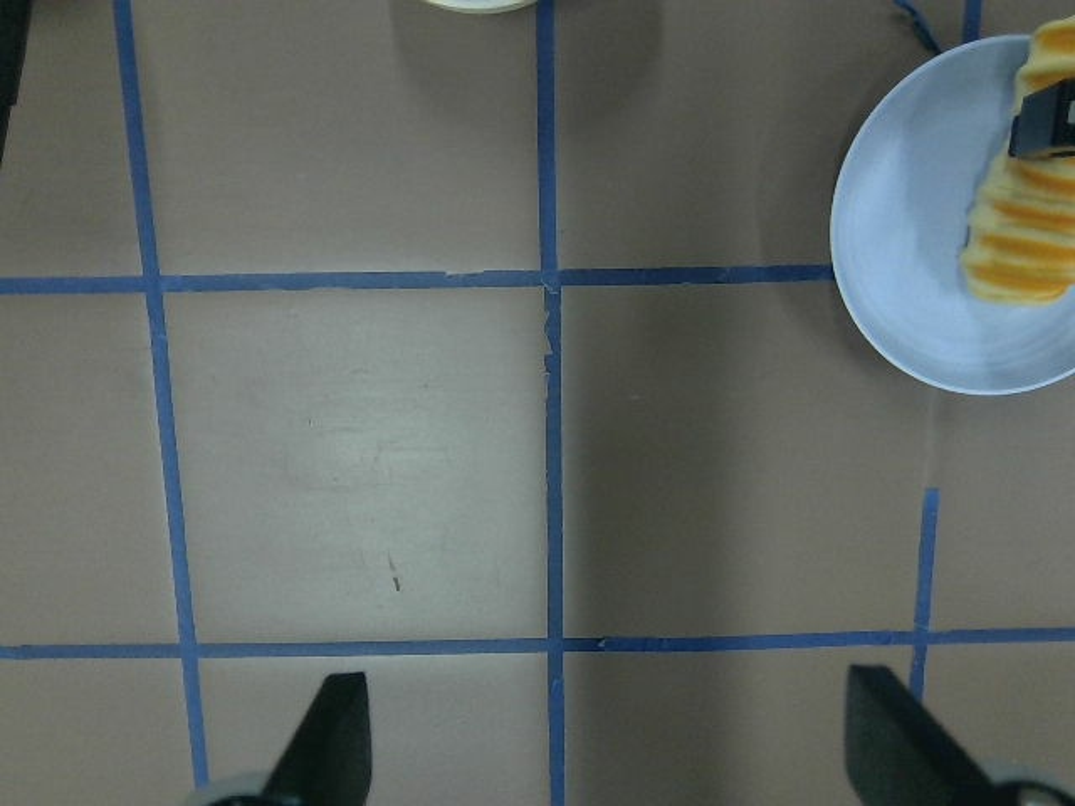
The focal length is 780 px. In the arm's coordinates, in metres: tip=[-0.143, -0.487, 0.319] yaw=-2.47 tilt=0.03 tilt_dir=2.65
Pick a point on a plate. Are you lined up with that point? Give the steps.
Plate: at (919, 155)
Spot straight below the gripper: (559, 424)
Gap right in the picture ≈ 0.215 m
Gap up in the picture ≈ 0.156 m
Picture right, in the arm's axes = (cos(yaw), sin(yaw)) = (cos(-2.47), sin(-2.47)) = (-0.783, -0.622)
Picture up, in the arm's axes = (-sin(yaw), cos(yaw)) = (0.622, -0.783)
Move = gap right · picture right + gap up · picture up = 0.215 · (-0.783, -0.622) + 0.156 · (0.622, -0.783) = (-0.071, -0.256) m
Goal = tip + move = (-0.143, -0.487) + (-0.071, -0.256) = (-0.214, -0.743) m
Length of the move = √((-0.071)² + (-0.256)²) = 0.266 m
Lined up (within 0.02 m)? 0.266 ≥ 0.02, so no
